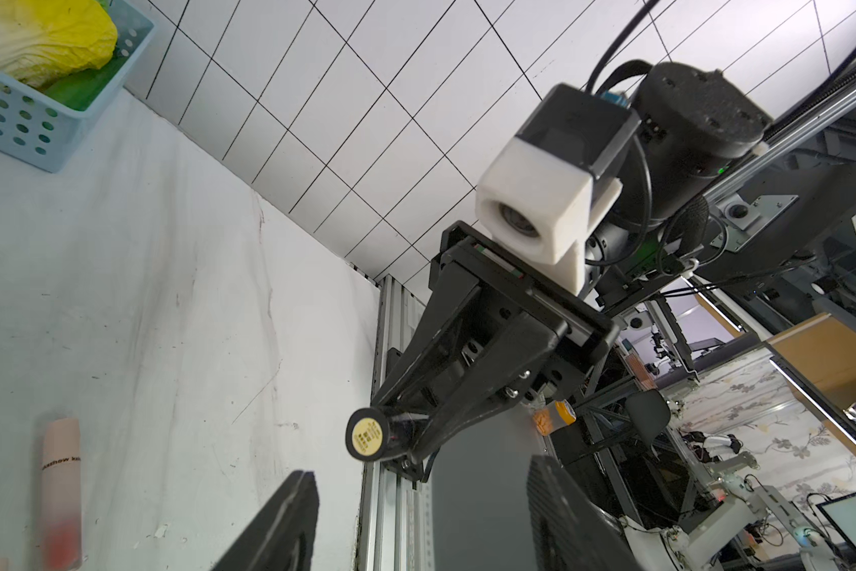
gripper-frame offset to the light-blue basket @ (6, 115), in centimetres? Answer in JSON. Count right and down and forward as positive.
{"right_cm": -34.3, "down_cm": -7.9, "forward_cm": 26.5}
